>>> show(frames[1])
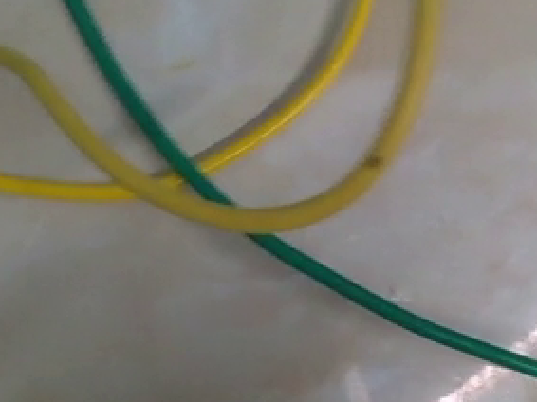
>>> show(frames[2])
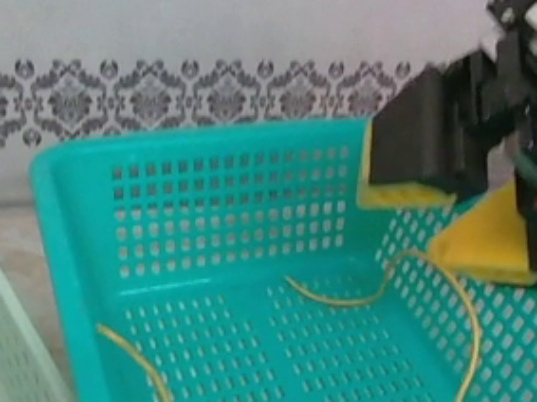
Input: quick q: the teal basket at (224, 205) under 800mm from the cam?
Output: Yes
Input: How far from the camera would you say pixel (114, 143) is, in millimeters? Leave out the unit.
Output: 475
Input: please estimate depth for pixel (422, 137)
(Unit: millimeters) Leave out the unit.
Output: 305
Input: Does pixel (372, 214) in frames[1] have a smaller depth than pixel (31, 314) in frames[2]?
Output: Yes
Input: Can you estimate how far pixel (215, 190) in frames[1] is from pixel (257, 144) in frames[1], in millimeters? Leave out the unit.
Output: 11
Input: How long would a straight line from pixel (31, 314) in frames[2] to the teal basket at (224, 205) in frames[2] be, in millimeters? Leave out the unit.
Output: 145
